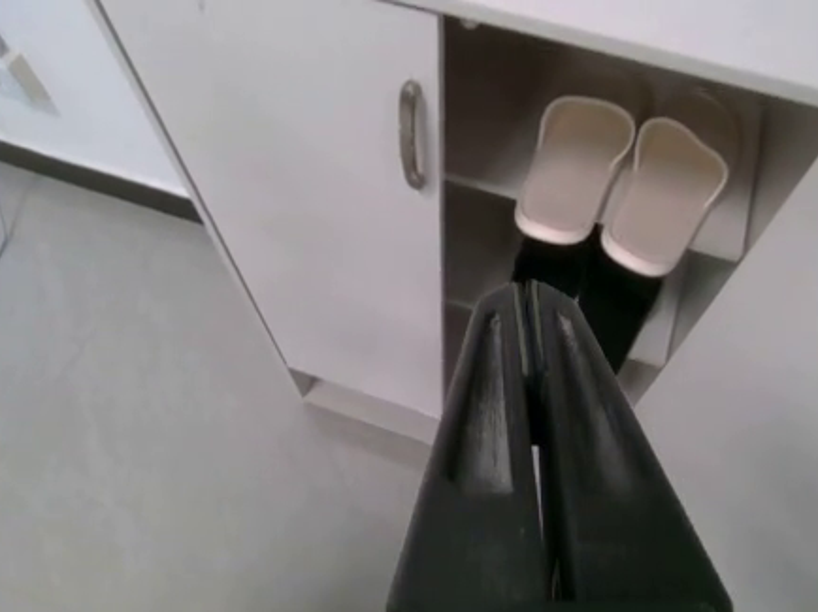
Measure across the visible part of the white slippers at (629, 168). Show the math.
Physical size ≈ 18.8 cm
Opposite edges: (539, 137), (717, 199)
Apparent size = √((717 − 539)² + (199 − 137)²) = 188 px
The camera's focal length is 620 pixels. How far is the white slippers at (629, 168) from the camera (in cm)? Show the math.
Depth = focal length × physical size / apparent size = 620 × 18.8 / 188 = 62.0 cm
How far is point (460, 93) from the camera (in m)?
0.675
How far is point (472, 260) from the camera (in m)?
0.869
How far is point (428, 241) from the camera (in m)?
0.616
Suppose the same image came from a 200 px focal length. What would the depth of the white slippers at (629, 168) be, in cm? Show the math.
Depth = focal length × physical size / apparent size = 200 × 18.8 / 188 = 20.0 cm
